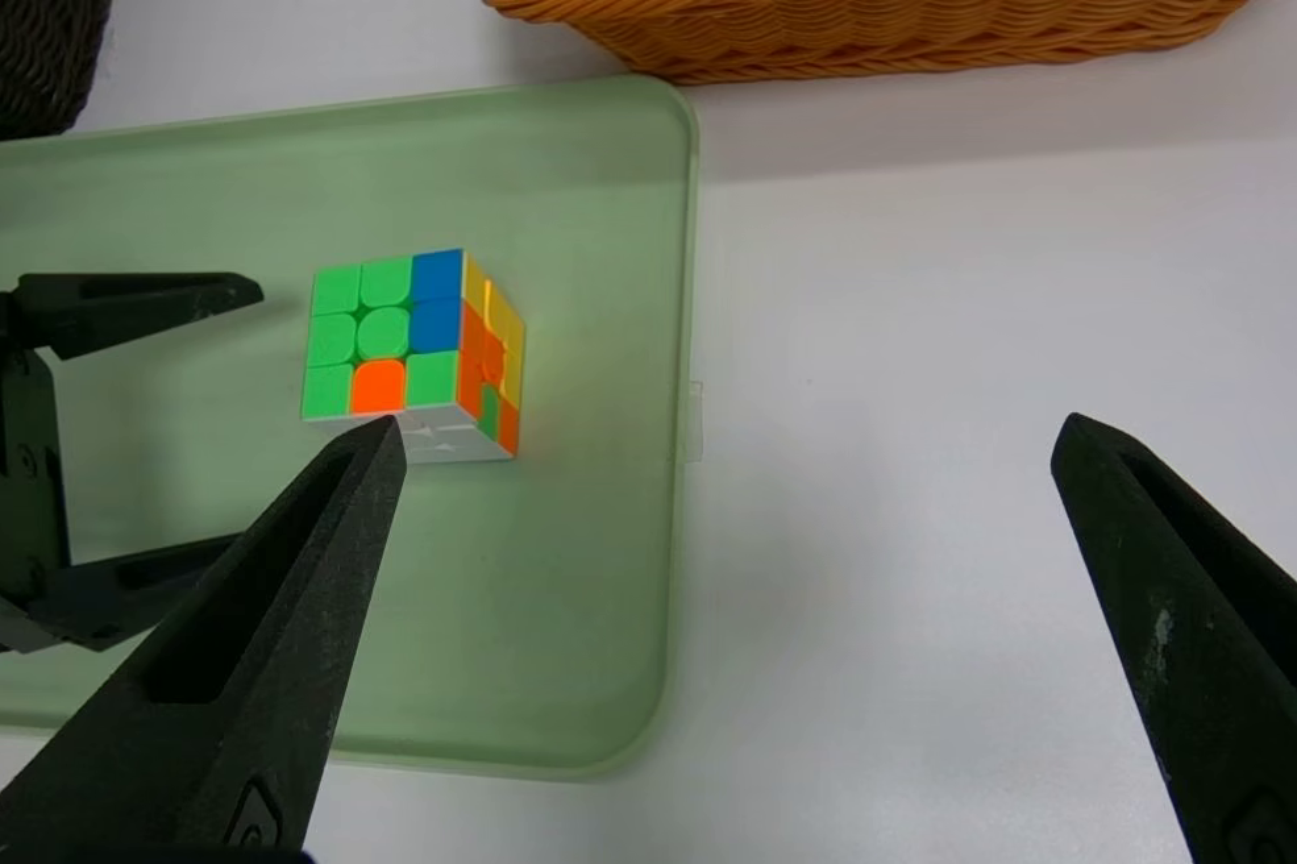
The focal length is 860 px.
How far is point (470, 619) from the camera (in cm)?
30.7
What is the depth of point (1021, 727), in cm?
26.1
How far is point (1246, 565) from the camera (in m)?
0.08
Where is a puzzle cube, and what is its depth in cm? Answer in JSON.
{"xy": [414, 337], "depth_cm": 27.7}
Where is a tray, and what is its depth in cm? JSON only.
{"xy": [536, 175], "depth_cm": 35.4}
